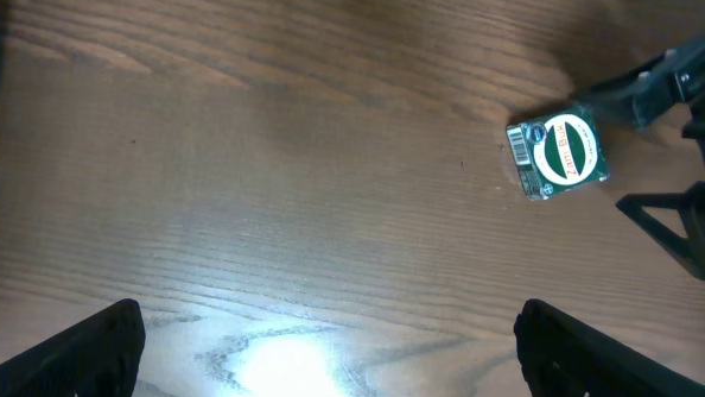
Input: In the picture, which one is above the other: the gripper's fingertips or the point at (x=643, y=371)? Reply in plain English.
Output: In the picture, the gripper's fingertips are above the point at (x=643, y=371).
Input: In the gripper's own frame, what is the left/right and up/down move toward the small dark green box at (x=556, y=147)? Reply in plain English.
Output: Move the gripper 7.2 inches right and 1.4 inches down.
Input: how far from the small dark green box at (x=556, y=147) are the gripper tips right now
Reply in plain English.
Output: 11.3 inches from the fingertips.
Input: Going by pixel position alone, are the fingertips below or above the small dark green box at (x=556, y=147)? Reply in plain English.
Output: The fingertips appear below the small dark green box at (x=556, y=147) in the photo.
